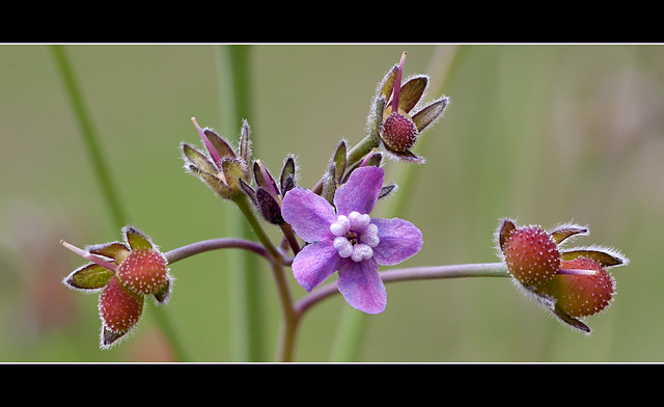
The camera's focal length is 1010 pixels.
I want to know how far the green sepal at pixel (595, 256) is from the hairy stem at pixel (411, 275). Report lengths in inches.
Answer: 0.6 in
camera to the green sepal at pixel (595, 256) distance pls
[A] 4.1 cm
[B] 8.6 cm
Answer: B
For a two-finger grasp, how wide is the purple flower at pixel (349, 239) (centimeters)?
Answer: 1.1 cm
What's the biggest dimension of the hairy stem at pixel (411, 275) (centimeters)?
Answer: 1.8 cm
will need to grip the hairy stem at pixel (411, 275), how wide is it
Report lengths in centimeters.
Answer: 0.1 cm
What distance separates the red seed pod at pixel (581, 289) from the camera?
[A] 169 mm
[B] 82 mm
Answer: B
